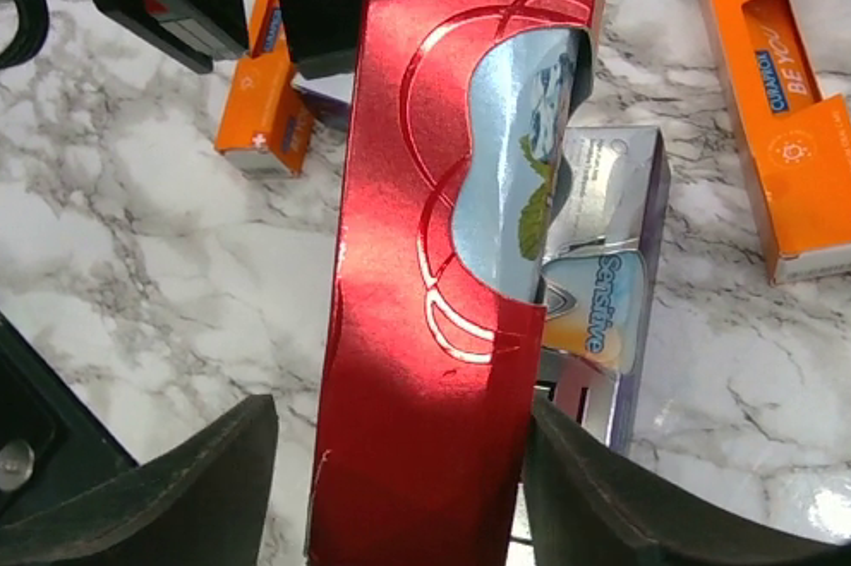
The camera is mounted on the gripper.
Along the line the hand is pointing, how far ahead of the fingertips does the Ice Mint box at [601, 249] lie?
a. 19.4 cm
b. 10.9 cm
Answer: b. 10.9 cm
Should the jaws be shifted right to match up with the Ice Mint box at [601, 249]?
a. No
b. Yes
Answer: b. Yes
